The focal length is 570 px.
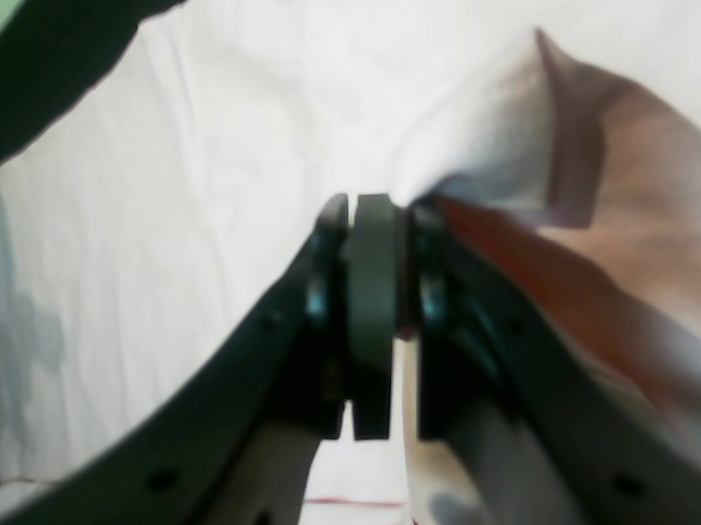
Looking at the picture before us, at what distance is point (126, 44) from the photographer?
380mm

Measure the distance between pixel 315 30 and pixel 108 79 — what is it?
0.619ft

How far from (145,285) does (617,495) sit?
0.358 m

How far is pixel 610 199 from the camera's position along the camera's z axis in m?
0.169

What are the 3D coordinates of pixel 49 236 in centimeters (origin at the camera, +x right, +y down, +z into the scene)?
(-23.3, -2.0, 45.9)

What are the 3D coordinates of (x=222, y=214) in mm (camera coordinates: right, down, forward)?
(-70, -26, 320)

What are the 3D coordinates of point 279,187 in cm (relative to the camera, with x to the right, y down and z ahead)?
(-3.5, -3.8, 29.1)

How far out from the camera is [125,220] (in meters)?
0.386

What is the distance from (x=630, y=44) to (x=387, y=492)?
20.2cm

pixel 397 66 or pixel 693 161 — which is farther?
pixel 397 66

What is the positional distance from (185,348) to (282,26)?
191 millimetres

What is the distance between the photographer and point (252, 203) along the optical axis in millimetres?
304

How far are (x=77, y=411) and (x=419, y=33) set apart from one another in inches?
14.78

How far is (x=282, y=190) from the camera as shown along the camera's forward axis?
0.289 meters

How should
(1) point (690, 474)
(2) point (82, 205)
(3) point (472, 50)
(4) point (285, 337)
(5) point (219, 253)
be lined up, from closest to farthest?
(1) point (690, 474)
(4) point (285, 337)
(3) point (472, 50)
(5) point (219, 253)
(2) point (82, 205)

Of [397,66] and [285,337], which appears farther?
[397,66]

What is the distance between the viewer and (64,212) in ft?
1.443

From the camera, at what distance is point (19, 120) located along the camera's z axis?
49.1 centimetres

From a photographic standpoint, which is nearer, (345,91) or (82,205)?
(345,91)

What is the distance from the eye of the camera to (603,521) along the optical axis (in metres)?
0.051

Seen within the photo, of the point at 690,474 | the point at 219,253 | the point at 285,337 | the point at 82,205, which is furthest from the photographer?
the point at 82,205

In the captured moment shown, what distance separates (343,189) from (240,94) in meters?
0.089

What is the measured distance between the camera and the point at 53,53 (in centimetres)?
44.7
